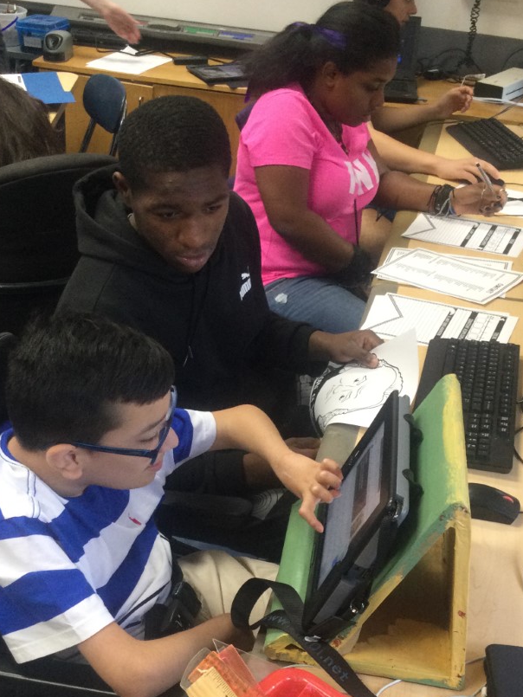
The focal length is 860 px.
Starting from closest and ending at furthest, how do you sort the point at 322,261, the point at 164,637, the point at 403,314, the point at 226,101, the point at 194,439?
1. the point at 164,637
2. the point at 194,439
3. the point at 403,314
4. the point at 322,261
5. the point at 226,101

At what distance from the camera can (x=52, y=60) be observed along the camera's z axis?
3579 millimetres

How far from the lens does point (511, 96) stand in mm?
3366

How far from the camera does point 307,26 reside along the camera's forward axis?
2004 millimetres

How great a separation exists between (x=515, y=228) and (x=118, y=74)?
1930 mm

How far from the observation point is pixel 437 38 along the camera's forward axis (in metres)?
3.77

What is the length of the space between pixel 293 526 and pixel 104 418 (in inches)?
12.2

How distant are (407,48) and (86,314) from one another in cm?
274

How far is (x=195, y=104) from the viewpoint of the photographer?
1.42 metres

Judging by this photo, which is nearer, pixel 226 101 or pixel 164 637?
pixel 164 637

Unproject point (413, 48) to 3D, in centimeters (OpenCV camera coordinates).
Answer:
(60, -119, 354)

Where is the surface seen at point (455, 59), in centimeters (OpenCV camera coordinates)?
(82, -122, 377)

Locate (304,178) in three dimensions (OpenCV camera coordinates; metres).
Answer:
(0.10, -0.38, 1.99)

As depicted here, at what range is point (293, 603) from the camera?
98cm

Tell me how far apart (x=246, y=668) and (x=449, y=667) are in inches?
13.1

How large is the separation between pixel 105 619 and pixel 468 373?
0.84 metres

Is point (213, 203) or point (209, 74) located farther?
point (209, 74)

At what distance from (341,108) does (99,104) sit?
0.99m

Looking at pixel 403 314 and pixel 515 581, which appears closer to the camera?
pixel 515 581

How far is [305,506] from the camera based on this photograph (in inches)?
44.6

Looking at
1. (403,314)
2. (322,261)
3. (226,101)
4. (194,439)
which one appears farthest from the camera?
(226,101)

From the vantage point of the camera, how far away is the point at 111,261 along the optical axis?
4.62 feet

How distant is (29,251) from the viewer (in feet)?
6.03
